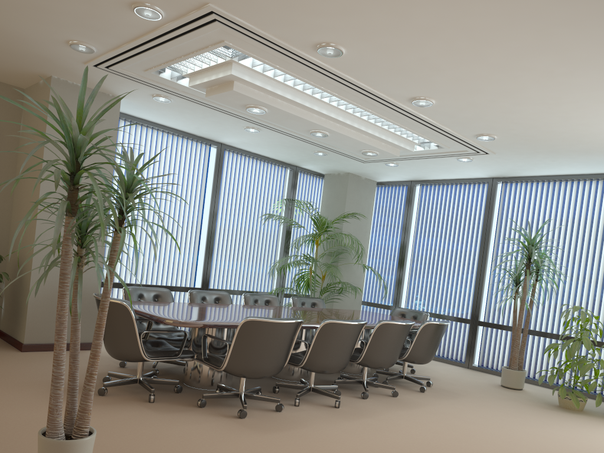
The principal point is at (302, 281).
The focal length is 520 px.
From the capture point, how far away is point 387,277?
9674 mm

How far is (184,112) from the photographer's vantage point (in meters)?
6.53

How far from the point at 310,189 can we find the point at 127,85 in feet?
14.7

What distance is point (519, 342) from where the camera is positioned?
6956 mm

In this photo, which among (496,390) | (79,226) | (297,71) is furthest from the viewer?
(496,390)

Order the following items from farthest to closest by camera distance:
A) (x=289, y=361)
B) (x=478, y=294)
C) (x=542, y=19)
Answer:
1. (x=478, y=294)
2. (x=289, y=361)
3. (x=542, y=19)

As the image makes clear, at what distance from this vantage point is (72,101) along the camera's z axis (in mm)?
5835

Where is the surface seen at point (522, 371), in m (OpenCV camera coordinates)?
(2.95, 1.20, 6.95)

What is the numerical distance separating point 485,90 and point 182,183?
15.4 feet

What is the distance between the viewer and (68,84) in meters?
5.78

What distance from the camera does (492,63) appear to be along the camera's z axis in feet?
13.2

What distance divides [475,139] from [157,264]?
4.67m

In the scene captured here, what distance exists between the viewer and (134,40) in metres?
4.40

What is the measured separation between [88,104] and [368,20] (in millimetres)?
2160

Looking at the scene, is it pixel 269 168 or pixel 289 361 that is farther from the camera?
pixel 269 168

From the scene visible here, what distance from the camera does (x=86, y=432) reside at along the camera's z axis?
2.46m

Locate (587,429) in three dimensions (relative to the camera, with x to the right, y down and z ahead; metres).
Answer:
(2.92, 1.51, 5.32)

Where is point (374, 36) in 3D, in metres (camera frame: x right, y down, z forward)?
(0.53, -1.79, 3.79)

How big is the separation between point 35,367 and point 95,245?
11.3 ft

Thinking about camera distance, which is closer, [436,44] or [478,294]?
[436,44]

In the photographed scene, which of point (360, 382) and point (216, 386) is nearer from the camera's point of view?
point (216, 386)

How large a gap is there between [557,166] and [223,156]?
191 inches

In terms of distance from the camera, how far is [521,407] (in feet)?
19.6
